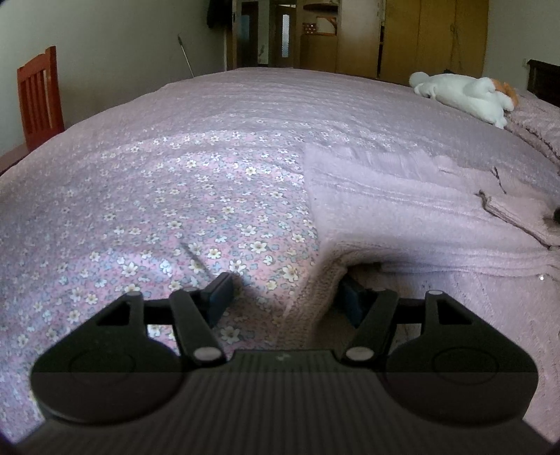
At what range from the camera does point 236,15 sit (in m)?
2.09

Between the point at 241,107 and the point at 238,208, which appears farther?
the point at 241,107

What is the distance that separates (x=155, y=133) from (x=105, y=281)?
29.2 cm

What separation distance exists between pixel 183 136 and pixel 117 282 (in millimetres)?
243

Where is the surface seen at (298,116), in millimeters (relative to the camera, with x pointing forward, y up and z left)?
(437, 181, -28)

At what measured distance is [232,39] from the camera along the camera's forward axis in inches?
92.68

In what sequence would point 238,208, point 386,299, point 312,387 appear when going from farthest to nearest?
point 238,208 > point 386,299 > point 312,387

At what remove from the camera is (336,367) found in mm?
56

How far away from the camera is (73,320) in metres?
0.11

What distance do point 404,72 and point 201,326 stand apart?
295.9cm

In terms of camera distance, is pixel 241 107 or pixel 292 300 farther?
pixel 241 107

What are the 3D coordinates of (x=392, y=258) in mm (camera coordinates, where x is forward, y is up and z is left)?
(158, -26, -72)

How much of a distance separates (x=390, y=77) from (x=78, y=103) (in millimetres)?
2791

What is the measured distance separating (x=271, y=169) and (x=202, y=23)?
9.700ft

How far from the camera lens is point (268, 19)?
8.837 feet

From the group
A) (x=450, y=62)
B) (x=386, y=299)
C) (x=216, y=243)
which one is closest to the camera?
(x=386, y=299)

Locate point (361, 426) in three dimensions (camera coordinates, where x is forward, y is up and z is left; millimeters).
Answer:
(36, -39, -15)

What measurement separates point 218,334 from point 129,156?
0.918 feet

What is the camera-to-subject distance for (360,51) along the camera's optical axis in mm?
2226

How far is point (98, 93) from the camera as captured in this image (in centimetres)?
131.0

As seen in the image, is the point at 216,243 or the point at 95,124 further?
the point at 95,124

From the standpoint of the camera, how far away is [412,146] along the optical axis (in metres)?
0.36

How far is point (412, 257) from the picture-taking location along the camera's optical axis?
159 mm
